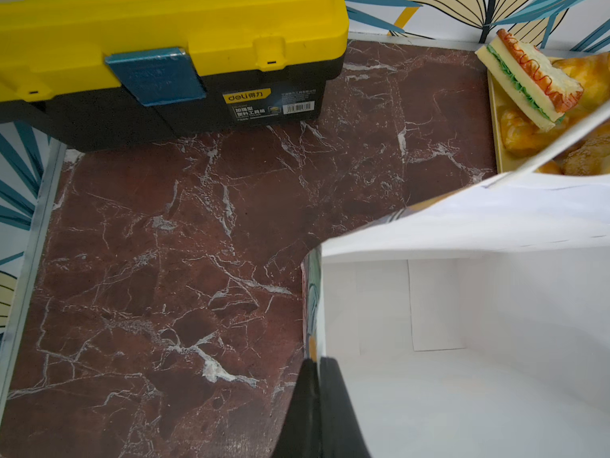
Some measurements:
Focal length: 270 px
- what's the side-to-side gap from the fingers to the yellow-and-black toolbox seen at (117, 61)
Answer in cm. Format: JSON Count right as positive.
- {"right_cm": -16.6}
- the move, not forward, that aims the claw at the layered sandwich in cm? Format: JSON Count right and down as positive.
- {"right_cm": 29.8, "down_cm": -6.5}
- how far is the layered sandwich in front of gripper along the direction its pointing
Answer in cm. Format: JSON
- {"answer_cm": 32.3}
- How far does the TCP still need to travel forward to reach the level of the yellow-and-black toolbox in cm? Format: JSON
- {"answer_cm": 19.0}
